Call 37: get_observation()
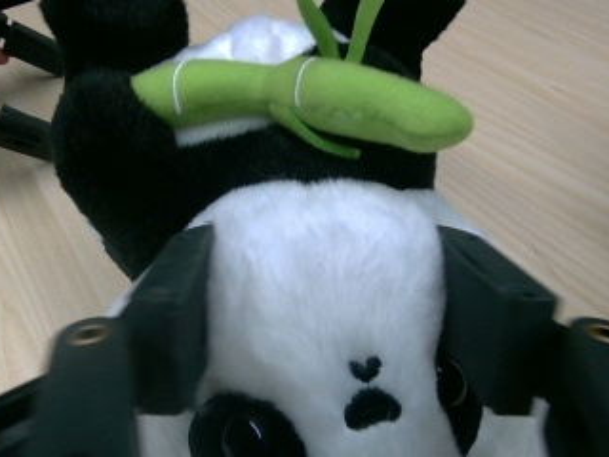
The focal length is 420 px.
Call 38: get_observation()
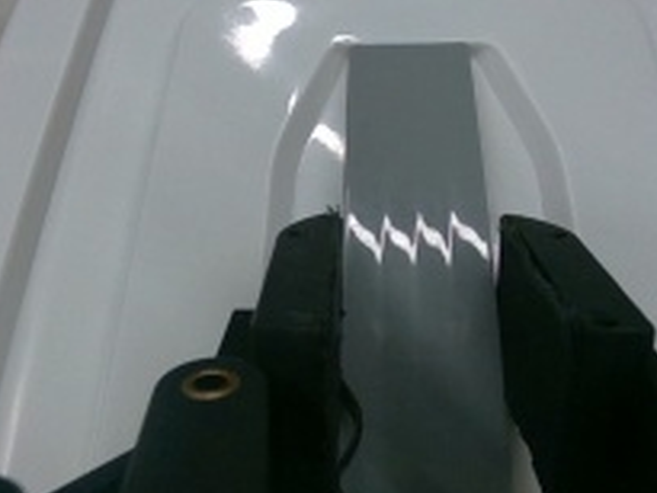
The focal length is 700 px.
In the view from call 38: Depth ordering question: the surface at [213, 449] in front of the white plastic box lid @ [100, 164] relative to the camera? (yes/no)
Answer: Yes
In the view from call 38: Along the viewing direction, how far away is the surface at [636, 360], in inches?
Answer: Close to 2.9 in.
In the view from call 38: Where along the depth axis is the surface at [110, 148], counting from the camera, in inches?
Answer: Depth: 7.2 in.
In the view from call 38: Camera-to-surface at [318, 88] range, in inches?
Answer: It's 7.3 in away.
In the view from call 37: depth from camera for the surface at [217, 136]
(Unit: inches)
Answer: Maybe 4.6 in.
